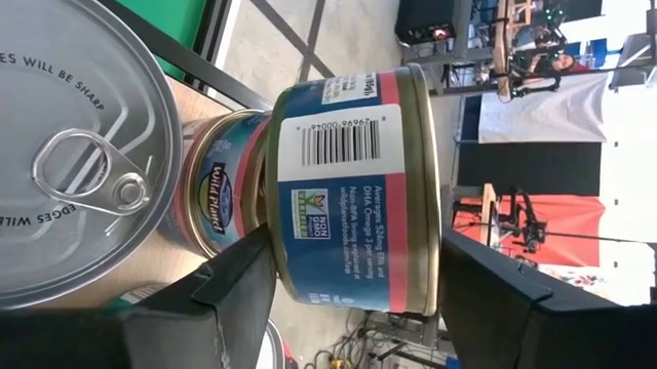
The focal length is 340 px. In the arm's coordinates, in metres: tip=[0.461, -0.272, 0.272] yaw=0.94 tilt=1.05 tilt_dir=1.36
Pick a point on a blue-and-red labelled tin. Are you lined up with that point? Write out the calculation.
Blue-and-red labelled tin: pixel (352, 175)
Where the gripper would land, going straight down: (214, 224)
Offset right in the picture ~ -0.020 m, after correcting for the viewing angle (in raw pixels, the point is right of the landing spot)
Offset up in the picture ~ 0.020 m
Picture right, in the arm's axes = (cos(yaw), sin(yaw)) = (cos(0.94), sin(0.94)) = (0.590, 0.808)
Picture up, in the arm's axes = (-sin(yaw), cos(yaw)) = (-0.808, 0.590)
Move = offset right * picture right + offset up * picture up = -0.020 * (0.590, 0.808) + 0.020 * (-0.808, 0.590) = (-0.028, -0.004) m
New position = tip + move = (0.461, -0.272) + (-0.028, -0.004) = (0.433, -0.276) m
Length of the move = sqrt((-0.028)**2 + (-0.004)**2) = 0.028 m
Lined up (within 0.02 m)? 0.028 >= 0.02, so no
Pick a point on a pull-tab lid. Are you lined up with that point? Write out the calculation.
Pull-tab lid: pixel (89, 137)
Where the gripper would land, going straight down: (214, 224)
Offset right in the picture ~ -0.054 m
Offset up in the picture ~ 0.031 m
Picture right, in the arm's axes = (cos(yaw), sin(yaw)) = (cos(0.94), sin(0.94)) = (0.590, 0.808)
Picture up, in the arm's axes = (-sin(yaw), cos(yaw)) = (-0.808, 0.590)
Move = offset right * picture right + offset up * picture up = -0.054 * (0.590, 0.808) + 0.031 * (-0.808, 0.590) = (-0.057, -0.025) m
New position = tip + move = (0.461, -0.272) + (-0.057, -0.025) = (0.404, -0.297) m
Length of the move = sqrt((-0.057)**2 + (-0.025)**2) = 0.062 m
Lined up (within 0.02 m)? 0.062 >= 0.02, so no
